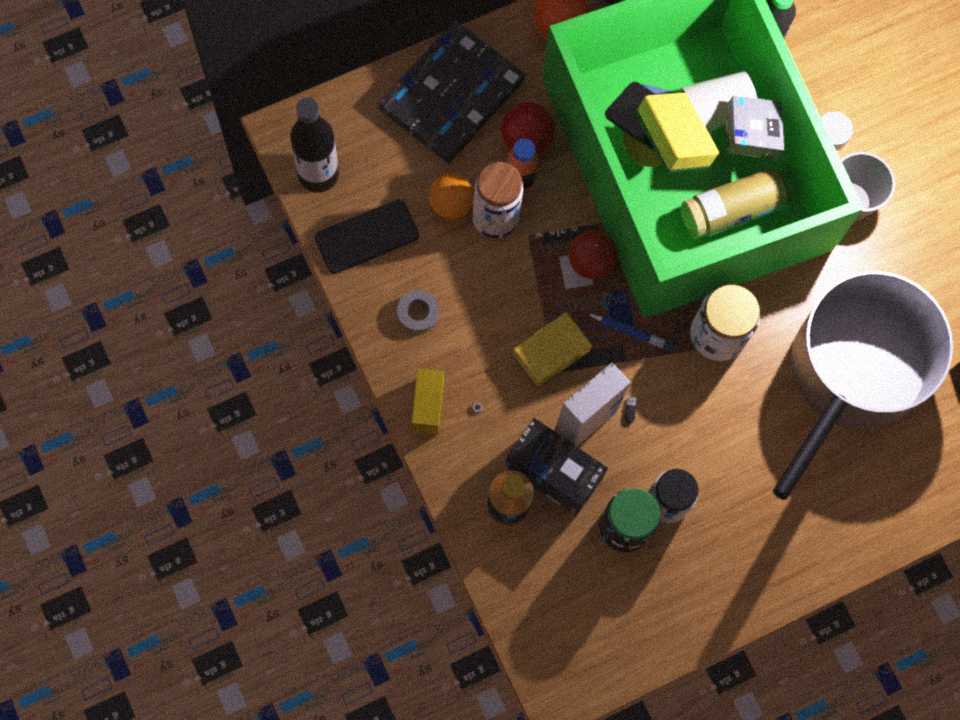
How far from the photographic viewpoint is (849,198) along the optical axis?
2.222 meters

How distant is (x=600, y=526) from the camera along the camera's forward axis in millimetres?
2241

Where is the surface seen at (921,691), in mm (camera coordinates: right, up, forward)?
(784, -589, 2902)

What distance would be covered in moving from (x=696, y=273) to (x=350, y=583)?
3.355 ft

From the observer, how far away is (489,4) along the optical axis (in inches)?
109.65

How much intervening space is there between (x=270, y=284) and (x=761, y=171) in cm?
107.2

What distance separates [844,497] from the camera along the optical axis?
7.496 feet

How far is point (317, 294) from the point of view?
306.4 cm

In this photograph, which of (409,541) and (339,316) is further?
(409,541)

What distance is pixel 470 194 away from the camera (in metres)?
2.336

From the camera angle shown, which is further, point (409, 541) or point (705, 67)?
point (409, 541)

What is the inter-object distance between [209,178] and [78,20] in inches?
16.71

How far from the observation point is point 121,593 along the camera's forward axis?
9.526ft

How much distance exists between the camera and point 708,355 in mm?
2315

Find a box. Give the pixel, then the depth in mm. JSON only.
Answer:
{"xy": [754, 127], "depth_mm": 2286}

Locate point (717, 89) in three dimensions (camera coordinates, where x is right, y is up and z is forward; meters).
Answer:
(0.338, 0.385, 2.325)

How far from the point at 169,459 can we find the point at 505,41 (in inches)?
40.60

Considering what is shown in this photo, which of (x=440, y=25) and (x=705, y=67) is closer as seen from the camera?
(x=705, y=67)
